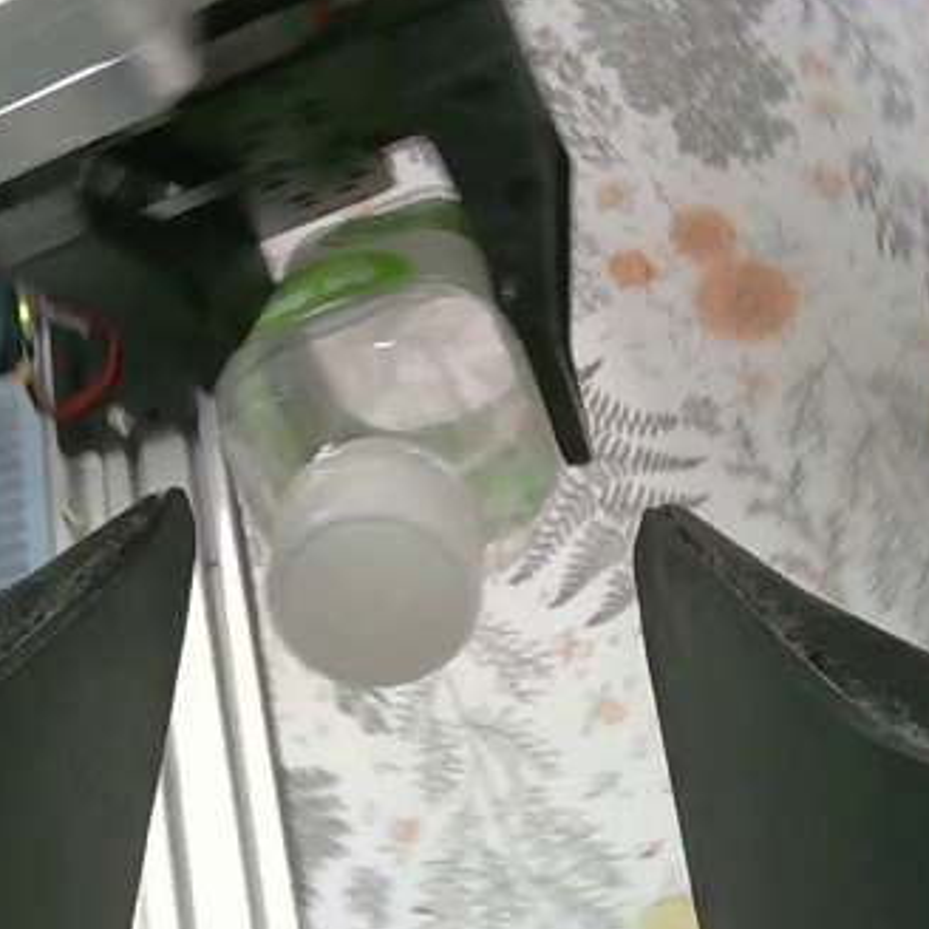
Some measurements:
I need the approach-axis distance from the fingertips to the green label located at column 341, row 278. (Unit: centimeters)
Looks like 7.5 cm.
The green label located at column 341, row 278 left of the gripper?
Yes.
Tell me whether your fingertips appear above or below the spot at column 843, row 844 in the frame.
In the frame, the fingertips are above the spot at column 843, row 844.
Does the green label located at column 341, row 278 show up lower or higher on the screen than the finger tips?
In the camera image, the green label located at column 341, row 278 appears higher than the finger tips.
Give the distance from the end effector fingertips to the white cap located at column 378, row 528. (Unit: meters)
The white cap located at column 378, row 528 is 0.009 m away.
